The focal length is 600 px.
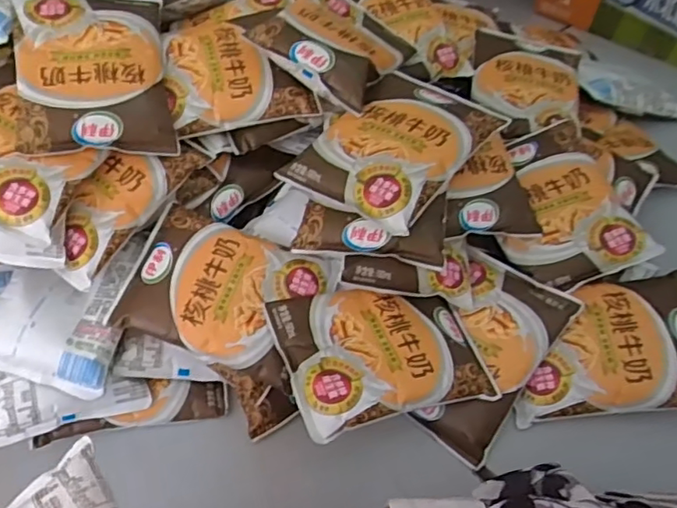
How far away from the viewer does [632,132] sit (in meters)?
0.576

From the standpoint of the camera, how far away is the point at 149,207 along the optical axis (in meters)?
0.397

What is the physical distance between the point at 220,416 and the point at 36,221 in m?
0.176

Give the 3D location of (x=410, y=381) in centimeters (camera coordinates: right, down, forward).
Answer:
(4.3, 7.7, 36.5)

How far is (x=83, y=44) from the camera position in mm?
389

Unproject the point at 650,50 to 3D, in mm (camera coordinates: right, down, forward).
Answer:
(359, -235, 705)

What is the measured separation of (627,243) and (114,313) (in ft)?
1.149

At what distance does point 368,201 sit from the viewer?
370 mm

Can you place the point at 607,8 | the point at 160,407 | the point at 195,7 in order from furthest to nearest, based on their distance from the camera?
the point at 607,8 → the point at 195,7 → the point at 160,407

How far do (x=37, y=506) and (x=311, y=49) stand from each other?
0.317 metres

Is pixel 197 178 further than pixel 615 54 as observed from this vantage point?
No

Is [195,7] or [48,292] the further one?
[195,7]

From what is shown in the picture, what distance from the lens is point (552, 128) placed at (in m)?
0.478

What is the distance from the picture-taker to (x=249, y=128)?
17.26 inches

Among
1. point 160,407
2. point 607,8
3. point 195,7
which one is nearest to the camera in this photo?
point 160,407

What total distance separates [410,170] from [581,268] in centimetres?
14.7

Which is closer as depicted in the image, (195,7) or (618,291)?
(618,291)

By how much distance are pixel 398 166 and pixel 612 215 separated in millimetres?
168

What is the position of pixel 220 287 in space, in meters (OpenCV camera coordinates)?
(-0.078, 0.022, 0.389)

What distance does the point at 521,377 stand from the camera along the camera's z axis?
393 mm

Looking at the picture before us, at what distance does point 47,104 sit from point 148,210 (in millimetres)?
90

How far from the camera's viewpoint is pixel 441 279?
0.408 m

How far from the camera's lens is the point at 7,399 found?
368mm
